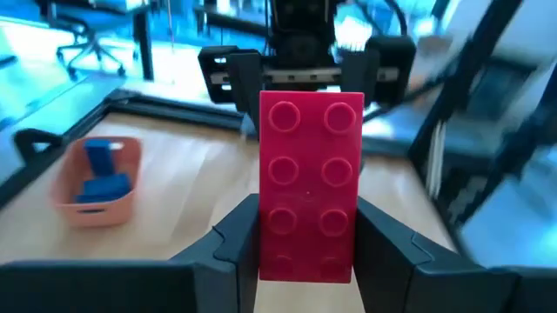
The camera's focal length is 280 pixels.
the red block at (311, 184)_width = 0.031 m.
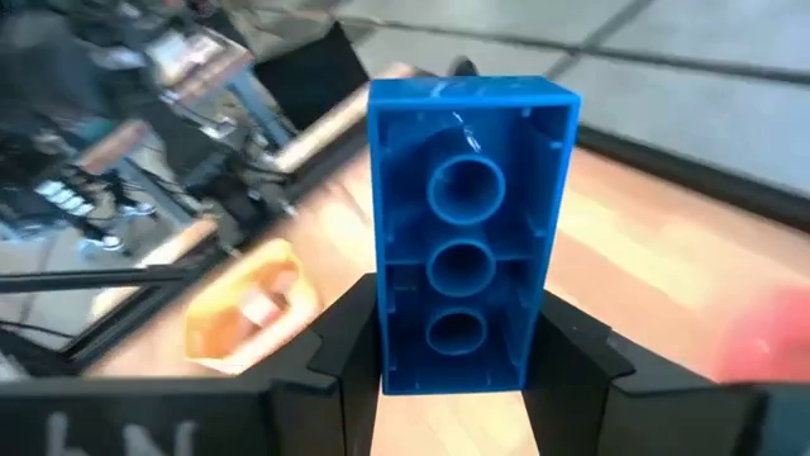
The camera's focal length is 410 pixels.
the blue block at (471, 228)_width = 0.032 m.
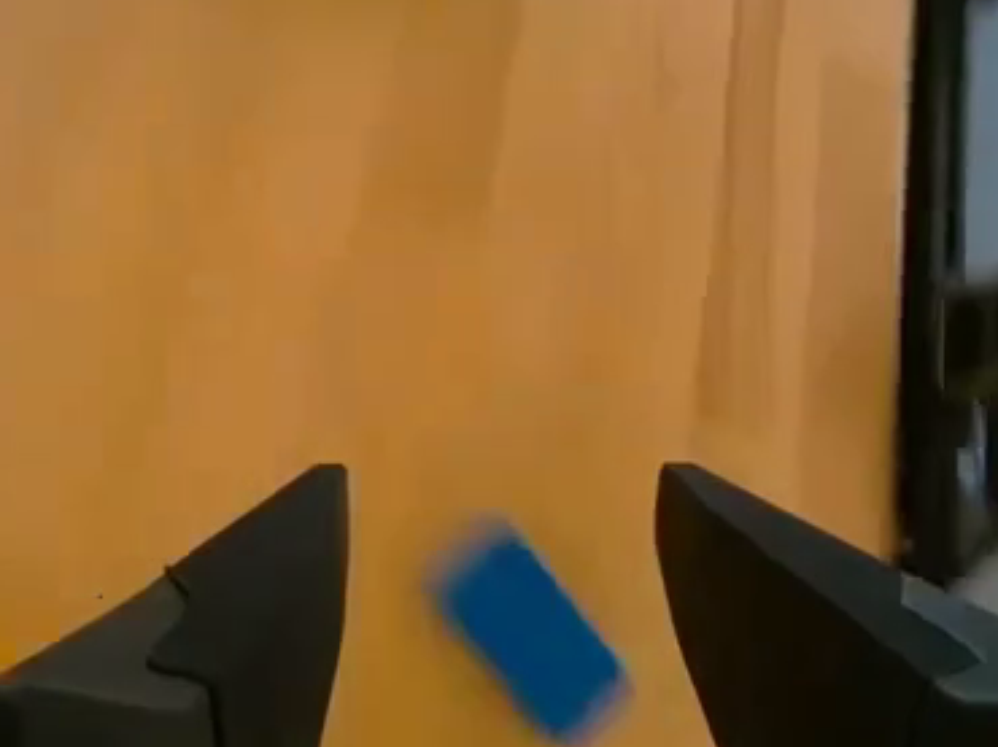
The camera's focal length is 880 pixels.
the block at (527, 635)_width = 0.036 m.
